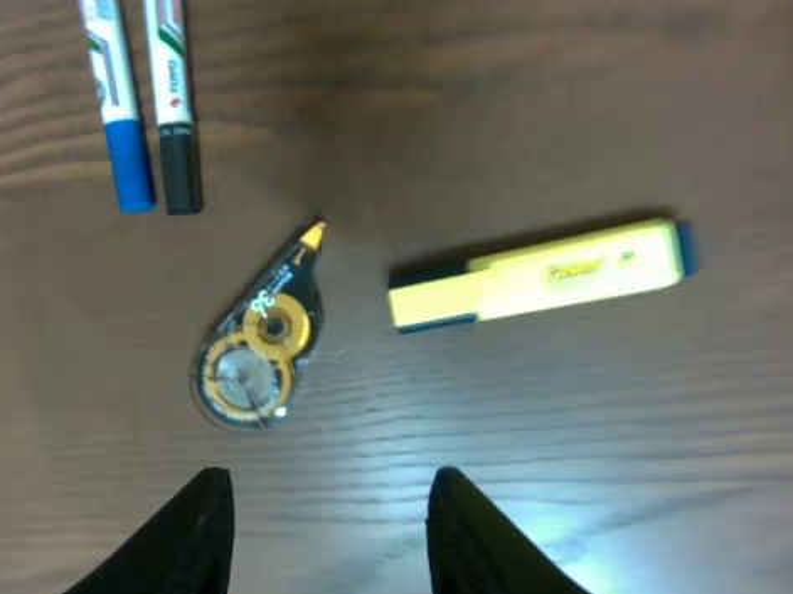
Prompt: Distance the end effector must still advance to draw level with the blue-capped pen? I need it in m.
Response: About 0.173 m along the axis.

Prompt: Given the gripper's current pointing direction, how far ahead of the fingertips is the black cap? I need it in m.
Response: Roughly 0.169 m ahead of the tips.

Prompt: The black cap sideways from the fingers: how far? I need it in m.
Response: Looks like 0.062 m left.

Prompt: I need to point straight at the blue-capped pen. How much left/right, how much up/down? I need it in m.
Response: That's 0.085 m left and 0.034 m up.

